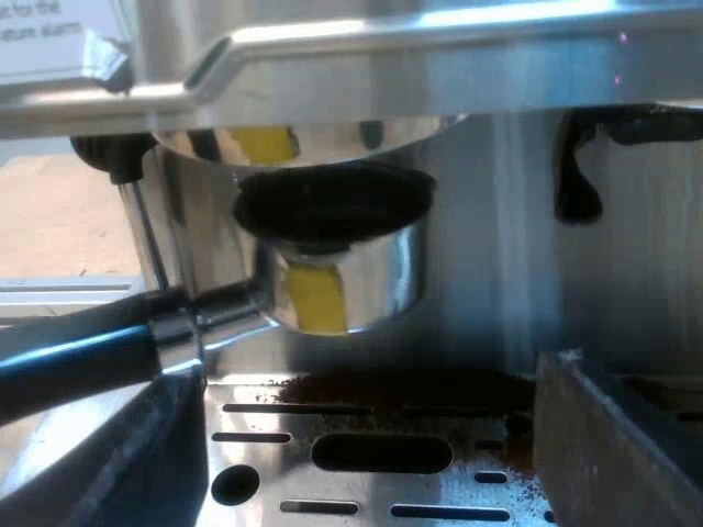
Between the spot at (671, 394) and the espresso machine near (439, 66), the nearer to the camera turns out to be the espresso machine near (439, 66).
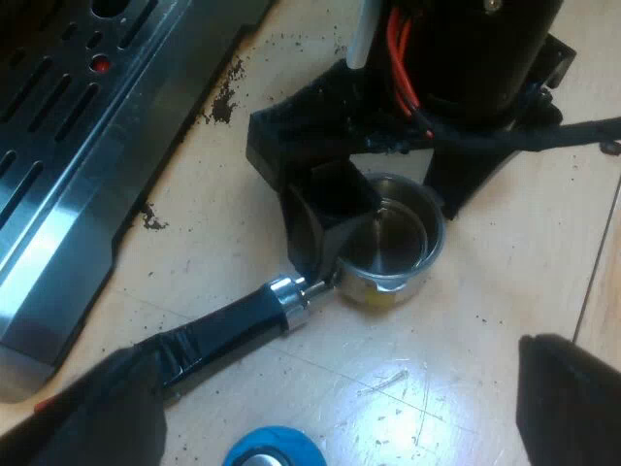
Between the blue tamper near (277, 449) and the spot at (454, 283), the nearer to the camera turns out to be the blue tamper near (277, 449).
